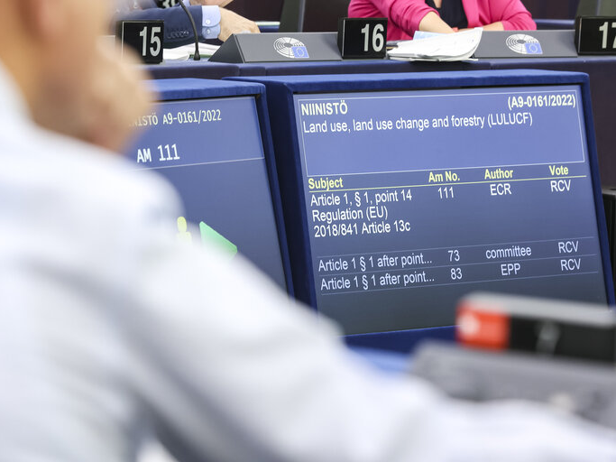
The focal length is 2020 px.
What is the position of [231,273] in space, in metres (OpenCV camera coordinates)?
(-0.04, 0.02, 1.08)

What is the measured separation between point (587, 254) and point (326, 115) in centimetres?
87

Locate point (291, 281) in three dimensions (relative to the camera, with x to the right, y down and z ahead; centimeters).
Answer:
(-4, 13, 498)

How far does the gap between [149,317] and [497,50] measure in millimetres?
5723

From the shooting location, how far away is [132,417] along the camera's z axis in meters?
1.06

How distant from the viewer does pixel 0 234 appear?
101 centimetres

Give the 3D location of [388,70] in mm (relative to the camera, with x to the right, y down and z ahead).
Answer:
(252, -502, 6351)

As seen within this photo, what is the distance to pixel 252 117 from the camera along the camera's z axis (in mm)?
5024

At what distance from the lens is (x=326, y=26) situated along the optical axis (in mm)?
13734

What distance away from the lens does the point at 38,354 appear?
995 mm

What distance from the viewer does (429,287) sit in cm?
517

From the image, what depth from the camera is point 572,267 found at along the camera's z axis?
17.8 feet

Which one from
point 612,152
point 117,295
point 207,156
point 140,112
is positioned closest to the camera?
point 117,295

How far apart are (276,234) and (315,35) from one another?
186 cm

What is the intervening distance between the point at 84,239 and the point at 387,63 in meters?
5.37

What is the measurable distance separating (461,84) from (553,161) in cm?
35

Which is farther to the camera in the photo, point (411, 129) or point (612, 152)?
point (612, 152)

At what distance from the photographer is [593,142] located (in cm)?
557

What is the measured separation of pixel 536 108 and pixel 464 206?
0.41 m

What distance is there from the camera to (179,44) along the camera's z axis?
819 cm

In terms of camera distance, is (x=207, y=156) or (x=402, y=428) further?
(x=207, y=156)

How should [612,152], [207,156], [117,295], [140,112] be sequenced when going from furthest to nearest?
[612,152], [207,156], [140,112], [117,295]

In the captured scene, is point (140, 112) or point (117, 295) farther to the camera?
point (140, 112)
